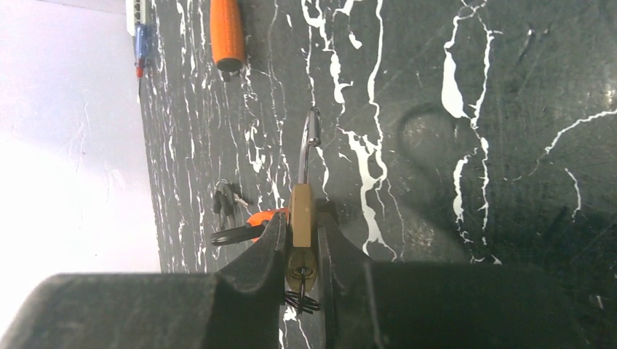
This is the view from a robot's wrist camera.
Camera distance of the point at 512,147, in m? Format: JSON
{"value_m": 0.112}
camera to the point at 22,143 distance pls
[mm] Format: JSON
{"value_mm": 653}
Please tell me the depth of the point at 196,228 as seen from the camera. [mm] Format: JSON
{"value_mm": 452}
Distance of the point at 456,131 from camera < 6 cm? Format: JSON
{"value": false}
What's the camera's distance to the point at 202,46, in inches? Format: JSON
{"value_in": 14.1}
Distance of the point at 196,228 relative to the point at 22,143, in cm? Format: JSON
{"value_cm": 50.4}
